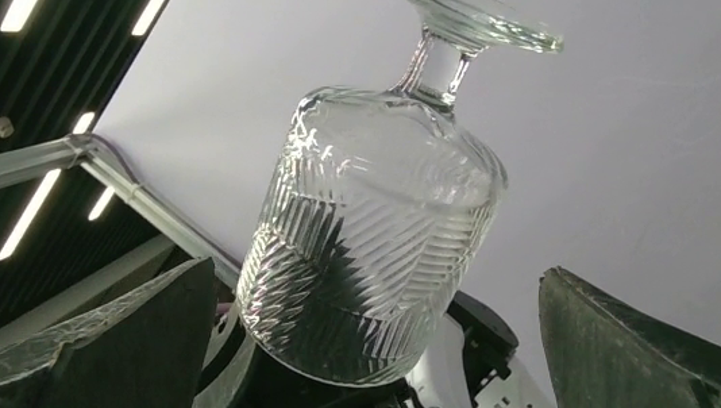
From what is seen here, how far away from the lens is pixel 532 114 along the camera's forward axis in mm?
755

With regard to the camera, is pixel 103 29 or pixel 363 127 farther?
pixel 103 29

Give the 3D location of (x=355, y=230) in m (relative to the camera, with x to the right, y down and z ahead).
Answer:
(-0.001, 0.007, 0.156)

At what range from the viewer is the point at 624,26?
2.306 ft

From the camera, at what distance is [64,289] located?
3.862 m

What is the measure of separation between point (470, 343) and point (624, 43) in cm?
42.7

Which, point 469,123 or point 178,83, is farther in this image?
point 178,83

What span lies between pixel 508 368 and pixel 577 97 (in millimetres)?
369

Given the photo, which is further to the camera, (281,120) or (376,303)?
(281,120)

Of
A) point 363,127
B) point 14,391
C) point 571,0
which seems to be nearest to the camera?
point 14,391

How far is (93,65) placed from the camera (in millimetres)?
2728

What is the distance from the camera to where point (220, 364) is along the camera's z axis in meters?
0.244

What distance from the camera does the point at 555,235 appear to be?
2.603 feet

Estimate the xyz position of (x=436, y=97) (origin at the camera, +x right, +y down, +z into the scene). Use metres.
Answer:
(0.021, -0.029, 0.159)

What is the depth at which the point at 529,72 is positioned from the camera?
741 millimetres

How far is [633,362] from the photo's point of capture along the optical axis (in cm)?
9.0

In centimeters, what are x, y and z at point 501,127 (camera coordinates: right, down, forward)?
(18.7, -10.1, 76.8)

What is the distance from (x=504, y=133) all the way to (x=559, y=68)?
107mm

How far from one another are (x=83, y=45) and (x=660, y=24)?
8.220 ft

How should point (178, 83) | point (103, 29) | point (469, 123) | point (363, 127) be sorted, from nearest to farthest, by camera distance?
1. point (363, 127)
2. point (469, 123)
3. point (178, 83)
4. point (103, 29)

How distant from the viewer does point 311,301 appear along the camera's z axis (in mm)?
166

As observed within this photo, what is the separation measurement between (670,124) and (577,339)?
71.2cm

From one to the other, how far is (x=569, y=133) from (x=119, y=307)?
72.6cm
